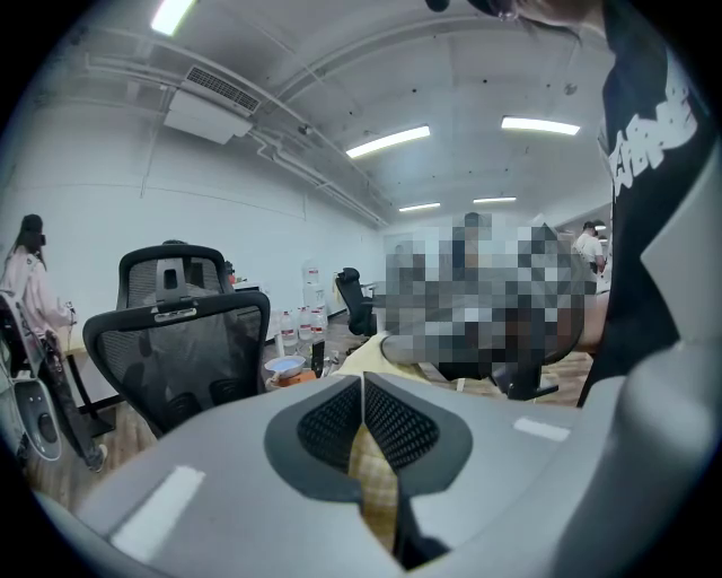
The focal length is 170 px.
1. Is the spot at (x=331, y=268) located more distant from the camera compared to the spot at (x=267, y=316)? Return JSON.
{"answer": true}
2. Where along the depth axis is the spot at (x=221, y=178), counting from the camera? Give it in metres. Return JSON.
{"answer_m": 1.70}
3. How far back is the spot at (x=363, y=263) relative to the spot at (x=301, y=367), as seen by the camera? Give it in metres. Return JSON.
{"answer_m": 4.34}
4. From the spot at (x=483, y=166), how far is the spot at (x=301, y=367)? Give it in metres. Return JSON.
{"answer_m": 5.78}
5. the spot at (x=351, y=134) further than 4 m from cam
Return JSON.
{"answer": false}
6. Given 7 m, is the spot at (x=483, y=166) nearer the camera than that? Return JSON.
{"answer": true}
